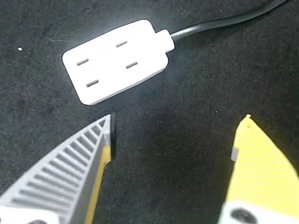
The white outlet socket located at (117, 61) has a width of 3.1 cm.
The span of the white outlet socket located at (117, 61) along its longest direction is 5.7 cm.
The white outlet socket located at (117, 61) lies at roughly 14.3 cm from the camera.
